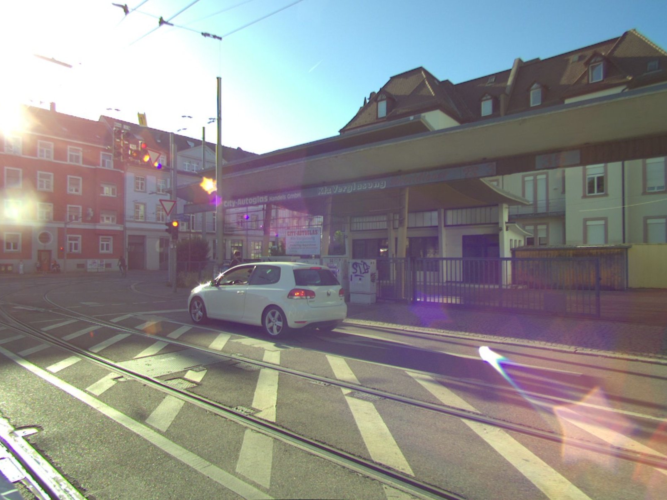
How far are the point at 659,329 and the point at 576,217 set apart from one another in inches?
973

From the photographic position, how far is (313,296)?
784cm

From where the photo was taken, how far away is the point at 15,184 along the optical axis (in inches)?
1661

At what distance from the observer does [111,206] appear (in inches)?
1953

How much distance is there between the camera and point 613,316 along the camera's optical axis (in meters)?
10.5

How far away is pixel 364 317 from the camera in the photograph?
36.1ft

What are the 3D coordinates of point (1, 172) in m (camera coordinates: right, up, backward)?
(-34.61, 7.84, -41.06)

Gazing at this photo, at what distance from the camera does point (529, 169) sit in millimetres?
11513

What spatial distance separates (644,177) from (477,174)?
938 inches

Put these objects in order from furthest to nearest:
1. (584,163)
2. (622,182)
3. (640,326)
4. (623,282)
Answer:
(622,182), (623,282), (584,163), (640,326)

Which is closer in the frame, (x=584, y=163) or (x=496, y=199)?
(x=584, y=163)

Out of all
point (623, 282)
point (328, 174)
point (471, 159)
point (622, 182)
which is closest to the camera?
point (471, 159)

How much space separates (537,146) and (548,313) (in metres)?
4.25

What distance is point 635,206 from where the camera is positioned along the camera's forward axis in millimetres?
29496

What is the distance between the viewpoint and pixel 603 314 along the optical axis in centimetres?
1029

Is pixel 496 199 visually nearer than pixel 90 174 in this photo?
Yes

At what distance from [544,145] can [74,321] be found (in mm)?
12447

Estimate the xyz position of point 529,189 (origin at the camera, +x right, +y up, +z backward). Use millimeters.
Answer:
(15817, 4744, -34884)

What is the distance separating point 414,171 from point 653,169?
80.0 feet

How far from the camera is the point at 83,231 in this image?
47.5m

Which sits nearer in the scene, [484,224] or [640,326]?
[640,326]

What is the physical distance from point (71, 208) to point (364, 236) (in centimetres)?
3756

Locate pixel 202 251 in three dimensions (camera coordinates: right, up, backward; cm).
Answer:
(-863, -11, -2686)
